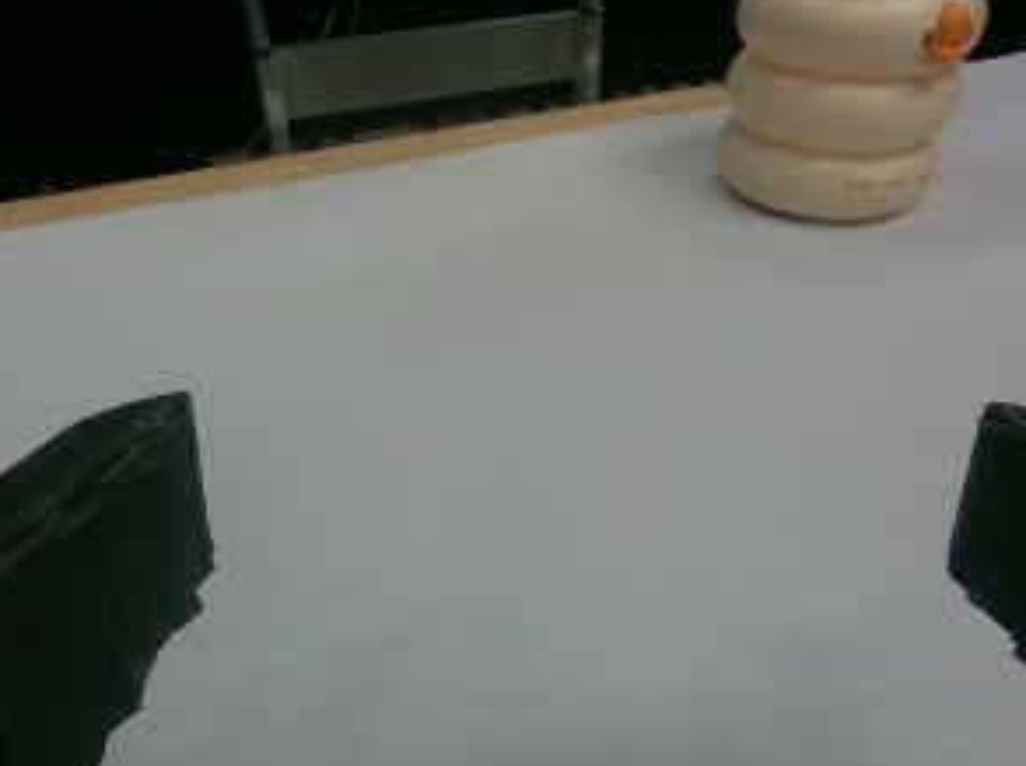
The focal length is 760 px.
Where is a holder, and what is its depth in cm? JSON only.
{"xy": [856, 99], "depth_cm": 31.9}
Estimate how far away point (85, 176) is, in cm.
170.0
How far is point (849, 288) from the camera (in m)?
0.31
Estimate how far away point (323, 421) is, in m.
0.25
